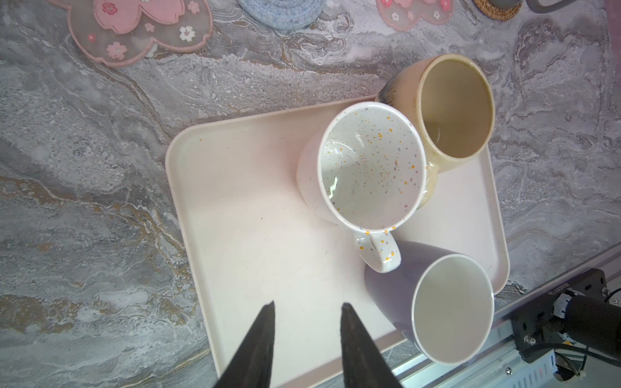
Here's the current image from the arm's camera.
claw tip to the speckled white mug at (361, 165) distance:
18.6 cm
